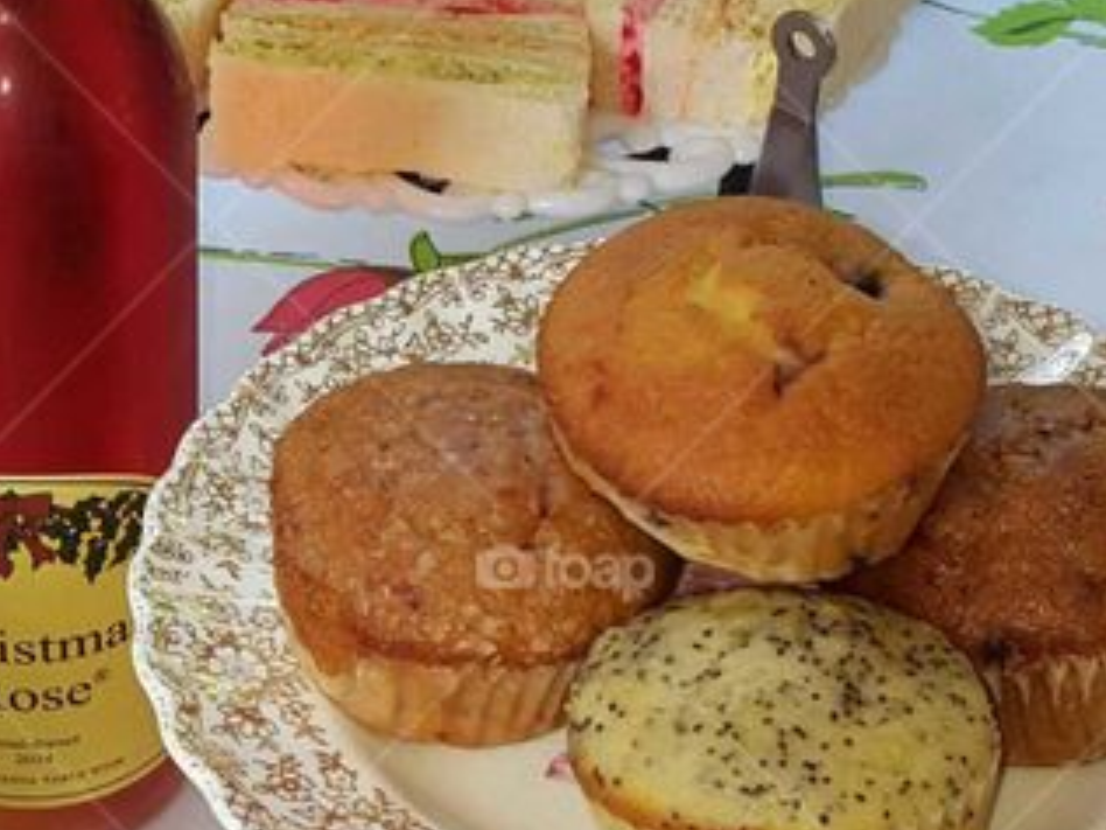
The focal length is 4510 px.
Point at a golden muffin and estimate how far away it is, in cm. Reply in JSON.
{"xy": [761, 383], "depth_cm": 83.1}
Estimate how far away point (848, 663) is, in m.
0.826
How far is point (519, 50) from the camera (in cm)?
116.5
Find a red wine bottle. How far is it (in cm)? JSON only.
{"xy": [5, 257], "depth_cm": 100.2}
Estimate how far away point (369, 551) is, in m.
0.866
